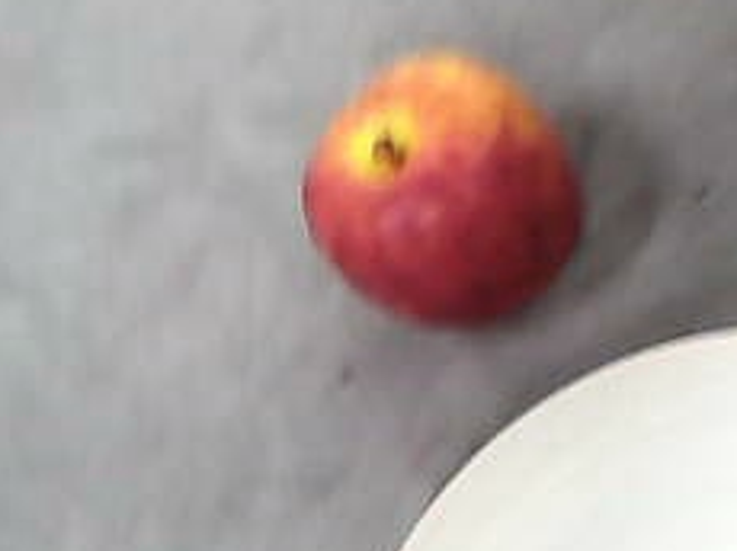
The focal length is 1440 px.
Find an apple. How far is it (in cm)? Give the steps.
Position in the image: (440, 190)
Edges: (353, 103), (541, 291)
Apparent size = √((541 - 353)² + (291 - 103)²) = 266 px
True size ≈ 7.4 cm
Depth = focal length × true size / apparent size = 1440 × 7.4 / 266 = 40.1 cm
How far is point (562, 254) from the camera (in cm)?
41.0
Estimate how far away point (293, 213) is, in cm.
49.2
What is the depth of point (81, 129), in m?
0.574
